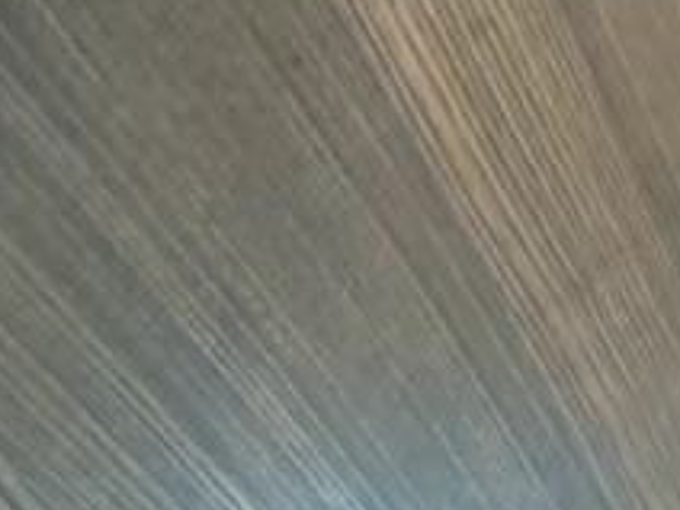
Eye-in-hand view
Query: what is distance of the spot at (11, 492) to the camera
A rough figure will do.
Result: 226 millimetres
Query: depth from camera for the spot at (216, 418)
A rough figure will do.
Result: 242 millimetres
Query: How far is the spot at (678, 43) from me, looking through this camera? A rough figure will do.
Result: 275 millimetres
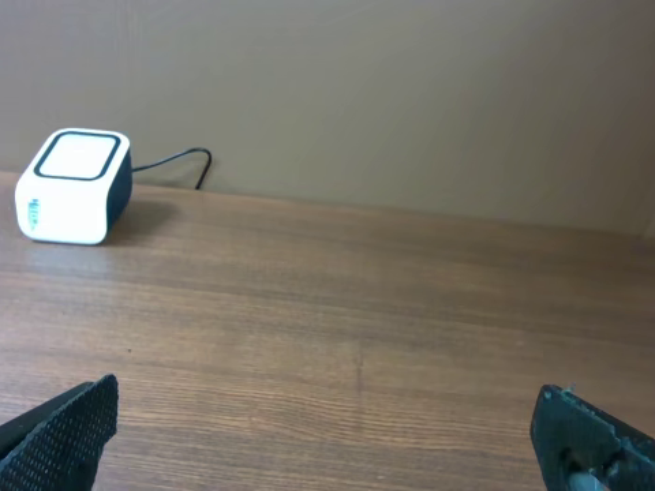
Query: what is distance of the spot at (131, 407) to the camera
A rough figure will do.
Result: 292 millimetres
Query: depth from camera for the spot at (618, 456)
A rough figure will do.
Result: 69 millimetres
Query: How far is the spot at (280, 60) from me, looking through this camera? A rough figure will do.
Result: 542 millimetres
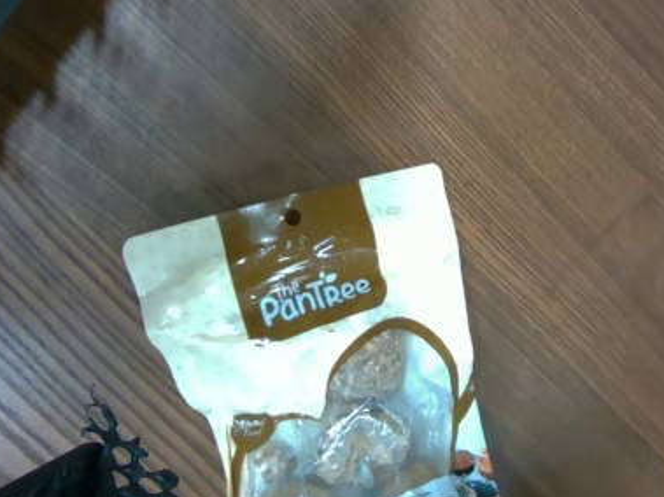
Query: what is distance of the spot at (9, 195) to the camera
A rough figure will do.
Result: 281 millimetres
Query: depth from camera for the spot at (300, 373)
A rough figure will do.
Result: 272 millimetres
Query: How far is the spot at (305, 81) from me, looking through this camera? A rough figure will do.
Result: 288 millimetres
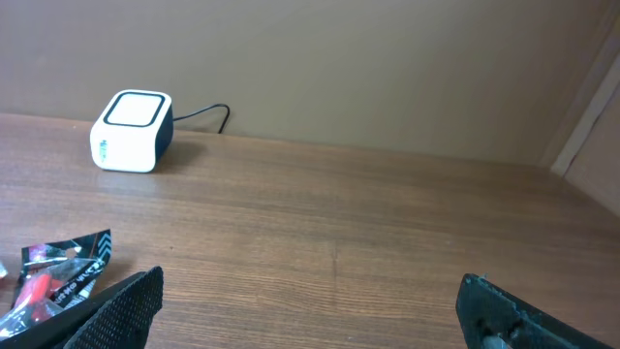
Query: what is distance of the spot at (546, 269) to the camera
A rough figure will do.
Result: 381 millimetres
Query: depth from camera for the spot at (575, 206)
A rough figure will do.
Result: 526 millimetres
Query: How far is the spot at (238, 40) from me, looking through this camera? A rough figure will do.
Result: 541 millimetres
